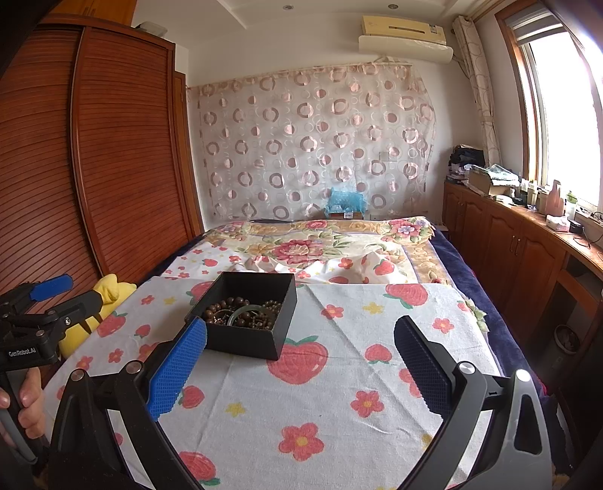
### Next: the spot at 175,196 or the spot at 456,163, which is closer to the camera? Answer in JSON.
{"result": "spot at 175,196"}

### does the spot at 346,331 exceed 0.1 m in distance from the camera
Answer in JSON.
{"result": true}

### Give an estimate of the distance between the spot at 288,259 and the spot at 346,331. Measure in metres. Answer in JSON.
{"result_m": 0.84}

### If I'm looking through this camera, how far away is the spot at 288,259? Measure in metres. Answer in JSON.
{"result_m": 1.14}

### Is distance camera to the spot at 280,127 smaller than 1 m? Answer in JSON.
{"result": false}

### What's the camera depth reading for the spot at 310,185? Measure in metres. Answer in JSON.
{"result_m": 2.10}

### From the camera, how far is the spot at 247,201? Measure in metres. Answer in JSON.
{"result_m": 2.25}

